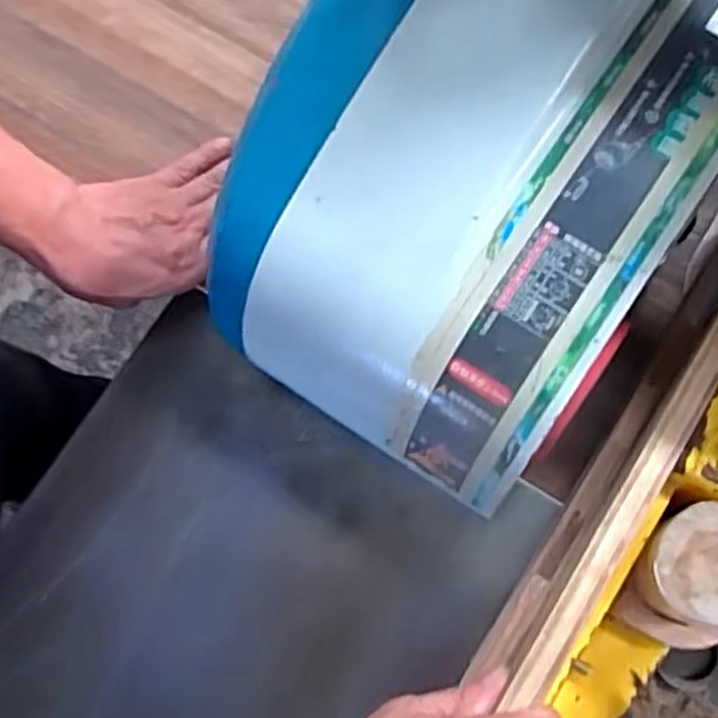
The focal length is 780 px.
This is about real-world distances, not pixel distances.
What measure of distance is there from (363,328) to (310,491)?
6.48 inches

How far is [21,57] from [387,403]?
0.436 meters

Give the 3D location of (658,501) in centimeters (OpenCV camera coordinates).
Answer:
(16.2, 7.7, 39.9)

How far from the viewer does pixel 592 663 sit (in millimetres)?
441

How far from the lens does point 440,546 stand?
52.1 centimetres

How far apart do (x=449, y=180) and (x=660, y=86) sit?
0.130m

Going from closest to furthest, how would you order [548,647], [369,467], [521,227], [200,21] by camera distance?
[548,647]
[521,227]
[369,467]
[200,21]

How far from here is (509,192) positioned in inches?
16.36

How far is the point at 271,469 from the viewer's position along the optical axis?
0.560m

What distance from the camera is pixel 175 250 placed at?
567mm

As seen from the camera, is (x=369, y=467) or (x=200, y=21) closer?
(x=369, y=467)

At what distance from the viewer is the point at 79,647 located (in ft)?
1.785

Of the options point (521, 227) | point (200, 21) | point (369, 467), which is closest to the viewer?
point (521, 227)

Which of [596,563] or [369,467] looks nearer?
[596,563]

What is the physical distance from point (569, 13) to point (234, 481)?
36.5cm

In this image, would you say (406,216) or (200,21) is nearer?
(406,216)

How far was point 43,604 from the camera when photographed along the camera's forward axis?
0.553 meters

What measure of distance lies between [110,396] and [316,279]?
0.224 metres

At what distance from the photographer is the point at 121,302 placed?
1.892 ft

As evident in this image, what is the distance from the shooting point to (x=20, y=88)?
0.663m

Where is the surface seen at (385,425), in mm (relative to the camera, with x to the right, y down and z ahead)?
(17, 40, 462)

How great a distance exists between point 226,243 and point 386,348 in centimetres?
10.9

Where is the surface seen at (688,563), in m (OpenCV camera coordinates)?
(0.168, 0.104, 0.371)
